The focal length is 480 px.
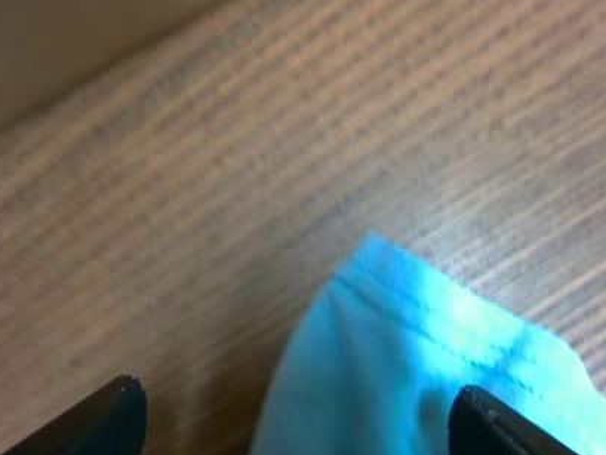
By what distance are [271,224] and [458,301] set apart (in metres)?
0.055

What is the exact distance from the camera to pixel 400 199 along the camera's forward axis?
135 mm

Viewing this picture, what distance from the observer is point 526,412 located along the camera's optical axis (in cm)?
11.5

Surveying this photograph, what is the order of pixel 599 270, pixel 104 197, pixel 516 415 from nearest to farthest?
pixel 516 415 → pixel 599 270 → pixel 104 197

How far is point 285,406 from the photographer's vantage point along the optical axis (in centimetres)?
12.4

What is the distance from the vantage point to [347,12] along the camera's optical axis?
152 mm

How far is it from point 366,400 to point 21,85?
0.135 metres

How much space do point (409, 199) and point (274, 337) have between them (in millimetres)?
53

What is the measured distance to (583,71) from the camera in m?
0.137

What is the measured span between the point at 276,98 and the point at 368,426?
0.096 metres

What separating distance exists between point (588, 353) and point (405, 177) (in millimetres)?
65

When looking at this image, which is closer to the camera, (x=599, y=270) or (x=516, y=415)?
(x=516, y=415)

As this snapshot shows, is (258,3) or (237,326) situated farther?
(258,3)

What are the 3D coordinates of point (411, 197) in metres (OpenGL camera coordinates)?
(0.030, 0.008, -0.134)

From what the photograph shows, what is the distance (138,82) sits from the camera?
0.155 metres

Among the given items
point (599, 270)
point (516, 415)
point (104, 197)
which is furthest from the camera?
point (104, 197)

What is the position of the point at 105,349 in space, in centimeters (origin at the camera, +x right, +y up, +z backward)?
(-5.5, -3.4, -13.4)

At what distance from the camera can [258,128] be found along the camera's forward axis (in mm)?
145

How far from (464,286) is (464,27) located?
0.079 metres

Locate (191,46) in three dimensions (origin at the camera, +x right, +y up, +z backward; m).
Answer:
(-0.036, 0.058, -0.156)

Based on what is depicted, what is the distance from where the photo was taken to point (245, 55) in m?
0.152

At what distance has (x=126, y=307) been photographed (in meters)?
0.137
